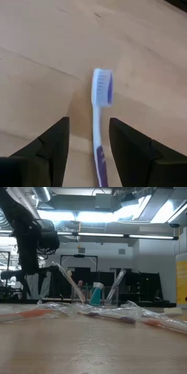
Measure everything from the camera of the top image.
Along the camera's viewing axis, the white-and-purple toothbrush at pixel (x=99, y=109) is 14.6 cm out.
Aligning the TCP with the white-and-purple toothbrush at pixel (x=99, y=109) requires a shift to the right.
